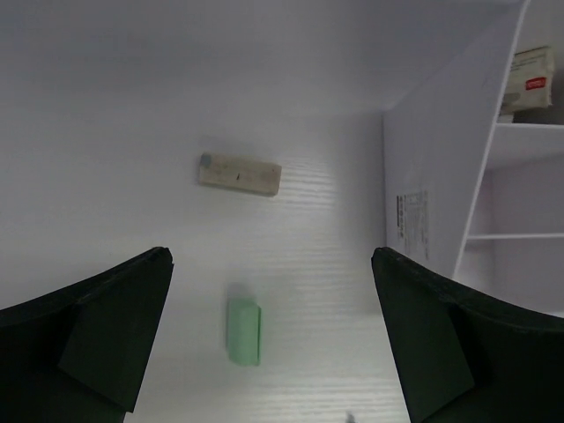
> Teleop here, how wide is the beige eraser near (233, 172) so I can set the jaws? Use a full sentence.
Width-wise, the beige eraser near (233, 172) comes in at 2.2 cm.
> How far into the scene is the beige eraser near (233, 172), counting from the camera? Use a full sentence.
Judging by eye, the beige eraser near (233, 172) is 23.2 cm from the camera.
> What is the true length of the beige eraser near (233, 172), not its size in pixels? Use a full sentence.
The physical length of the beige eraser near (233, 172) comes to roughly 5.4 cm.
